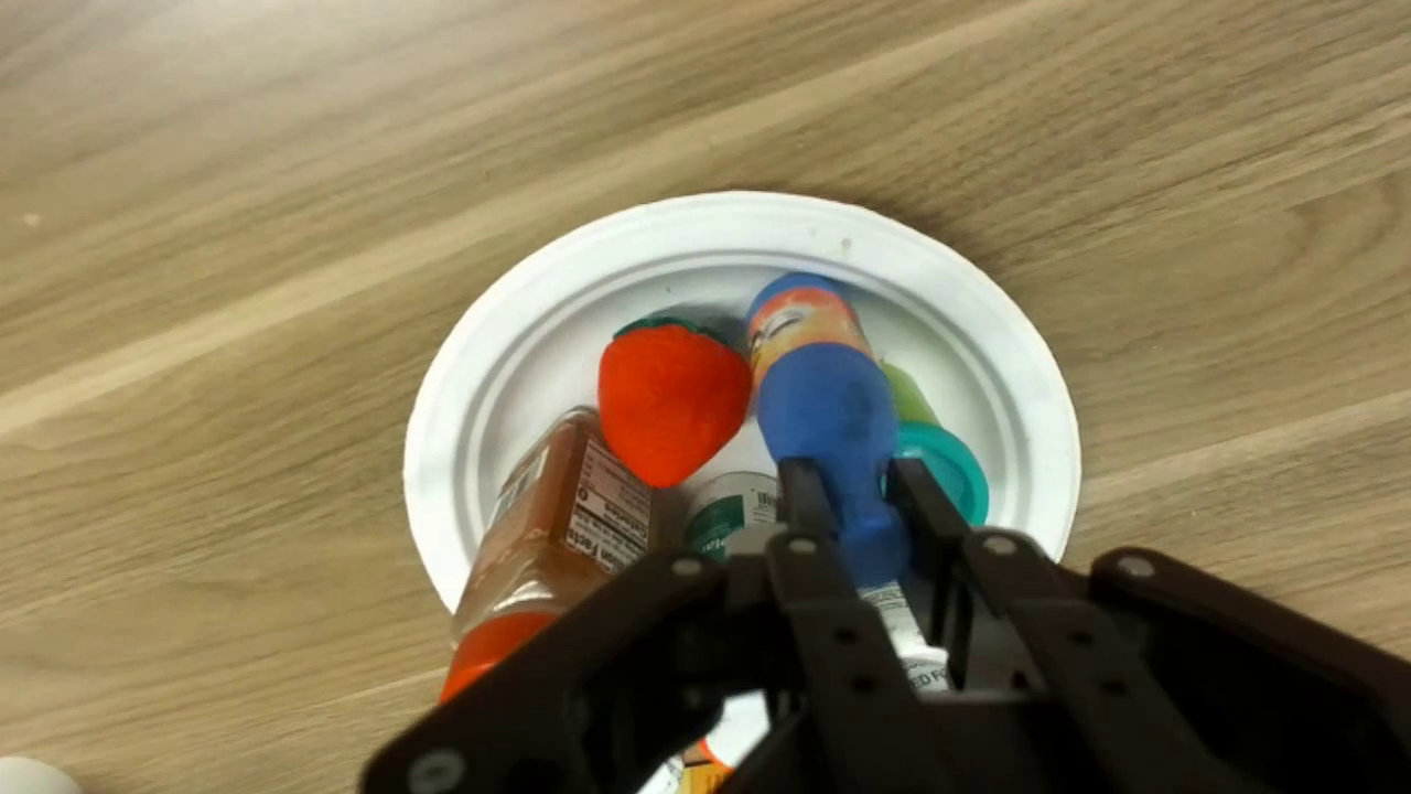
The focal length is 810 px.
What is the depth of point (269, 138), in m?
0.230
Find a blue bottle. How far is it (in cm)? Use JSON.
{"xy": [830, 409], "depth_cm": 17.5}
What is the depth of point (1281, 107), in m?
0.222
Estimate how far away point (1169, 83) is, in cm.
21.9
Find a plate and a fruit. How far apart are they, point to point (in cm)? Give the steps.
Plate: at (728, 225), depth: about 21.9 cm
Fruit: at (672, 401), depth: about 22.0 cm
Gap across the image: about 5.0 cm
Depth gap = 22.0 - 21.9 = 0.1 cm
Distance = sqrt(gap across the image^2 + depth gap^2) = sqrt(5.0^2 + 0.1^2) = 5.0 cm
